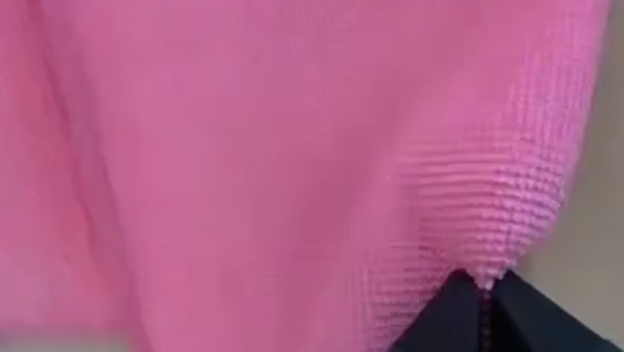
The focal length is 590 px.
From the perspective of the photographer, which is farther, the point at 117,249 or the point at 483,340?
the point at 117,249

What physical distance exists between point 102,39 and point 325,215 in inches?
2.60

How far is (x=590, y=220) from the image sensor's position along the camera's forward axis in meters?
0.12

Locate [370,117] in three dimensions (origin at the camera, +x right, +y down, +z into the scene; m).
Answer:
(0.014, -0.013, 0.133)

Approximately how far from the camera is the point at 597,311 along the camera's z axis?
12.7cm

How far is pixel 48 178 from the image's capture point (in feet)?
0.52

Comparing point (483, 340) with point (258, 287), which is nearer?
point (483, 340)

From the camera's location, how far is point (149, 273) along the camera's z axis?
0.506 ft

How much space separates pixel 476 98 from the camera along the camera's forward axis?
11.5 cm

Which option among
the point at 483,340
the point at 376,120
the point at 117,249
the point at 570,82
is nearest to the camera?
the point at 483,340

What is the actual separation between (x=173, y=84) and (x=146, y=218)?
3.3 centimetres

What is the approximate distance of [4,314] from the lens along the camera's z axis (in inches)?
6.66

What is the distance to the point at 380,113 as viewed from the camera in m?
0.13

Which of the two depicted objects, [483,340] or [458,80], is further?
[458,80]

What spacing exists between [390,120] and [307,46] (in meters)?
0.03

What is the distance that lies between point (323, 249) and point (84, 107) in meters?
0.07

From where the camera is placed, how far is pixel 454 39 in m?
0.12

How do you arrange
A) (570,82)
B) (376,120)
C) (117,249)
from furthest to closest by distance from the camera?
(117,249) → (376,120) → (570,82)

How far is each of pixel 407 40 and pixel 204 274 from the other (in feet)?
0.25

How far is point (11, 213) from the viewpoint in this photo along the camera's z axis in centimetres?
16.2

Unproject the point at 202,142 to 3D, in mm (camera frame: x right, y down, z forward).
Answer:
(-25, -8, 147)

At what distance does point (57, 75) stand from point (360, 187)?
7.8 centimetres

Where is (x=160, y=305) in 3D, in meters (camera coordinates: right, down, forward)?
(-0.037, 0.032, 0.155)
